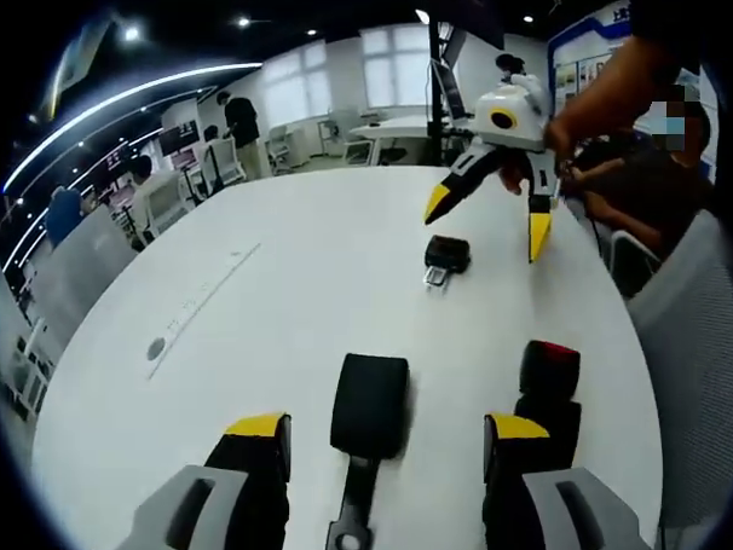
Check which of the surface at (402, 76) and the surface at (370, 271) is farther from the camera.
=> the surface at (402, 76)
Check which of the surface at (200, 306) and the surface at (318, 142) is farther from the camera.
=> the surface at (318, 142)
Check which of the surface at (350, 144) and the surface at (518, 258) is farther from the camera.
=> the surface at (350, 144)
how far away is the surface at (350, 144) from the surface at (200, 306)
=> 2.13 m
